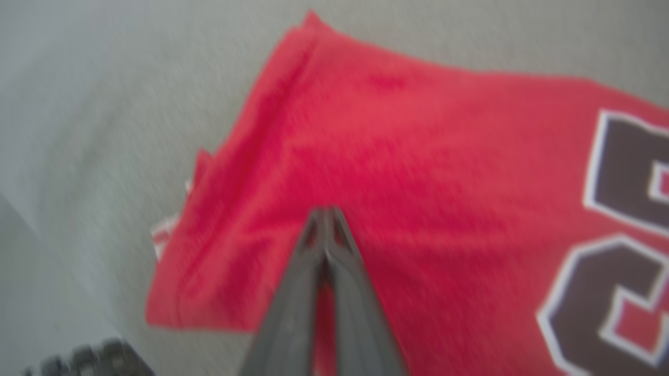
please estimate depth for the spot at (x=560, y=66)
14.0cm

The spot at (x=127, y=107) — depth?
22.5cm

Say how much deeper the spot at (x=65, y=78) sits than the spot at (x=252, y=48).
8.8cm

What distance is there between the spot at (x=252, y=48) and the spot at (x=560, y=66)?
21.3cm

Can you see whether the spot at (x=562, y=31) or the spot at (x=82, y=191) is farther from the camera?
the spot at (x=82, y=191)

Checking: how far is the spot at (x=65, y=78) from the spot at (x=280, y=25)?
29.5cm

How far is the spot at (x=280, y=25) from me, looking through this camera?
21.3cm

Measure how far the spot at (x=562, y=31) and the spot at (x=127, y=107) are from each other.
33.6cm

